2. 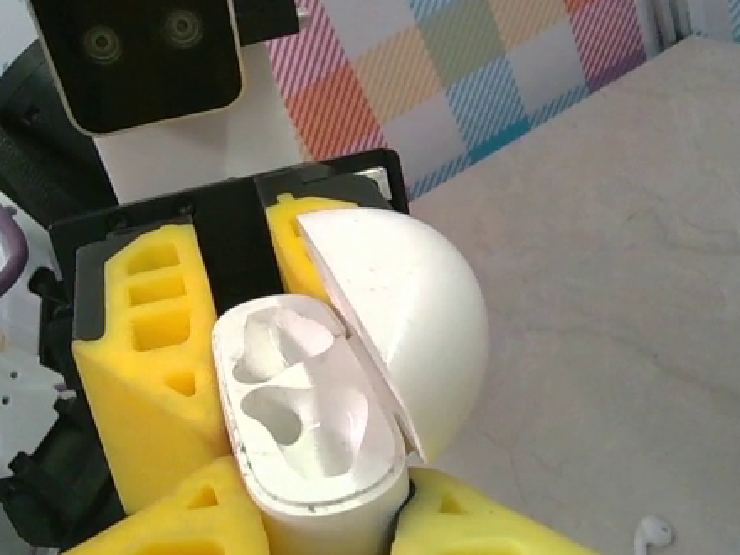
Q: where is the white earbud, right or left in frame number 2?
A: Right.
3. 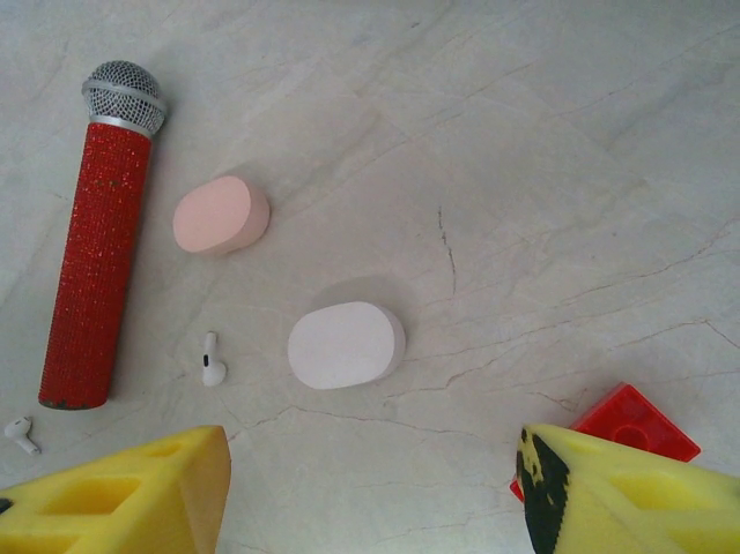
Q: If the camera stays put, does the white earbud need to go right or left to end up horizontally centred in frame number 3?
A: Right.
